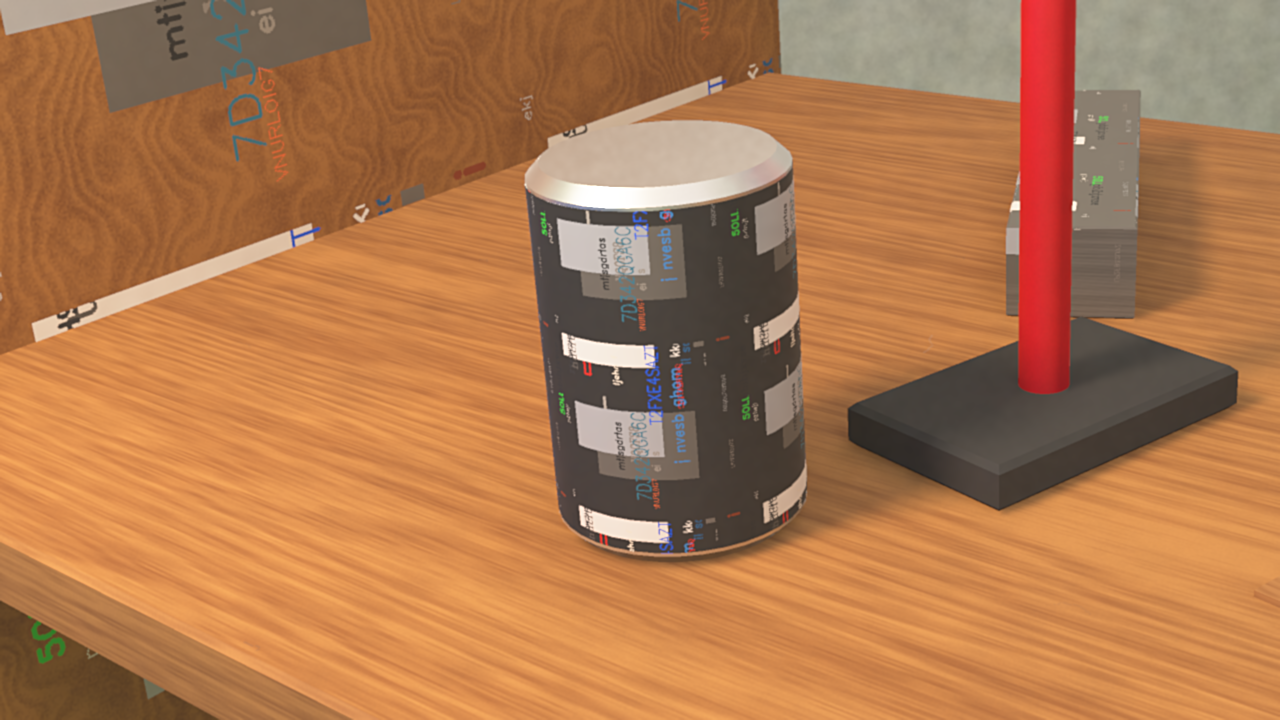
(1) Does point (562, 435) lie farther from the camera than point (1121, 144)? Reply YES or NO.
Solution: NO
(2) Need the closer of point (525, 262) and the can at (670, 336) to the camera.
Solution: The can at (670, 336)
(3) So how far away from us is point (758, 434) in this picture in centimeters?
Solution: Roughly 48.5 cm
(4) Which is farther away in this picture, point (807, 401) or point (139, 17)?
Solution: Point (139, 17)
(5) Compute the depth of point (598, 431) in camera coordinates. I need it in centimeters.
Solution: Roughly 48.4 cm
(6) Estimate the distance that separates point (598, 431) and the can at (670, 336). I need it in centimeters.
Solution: Roughly 3.7 cm
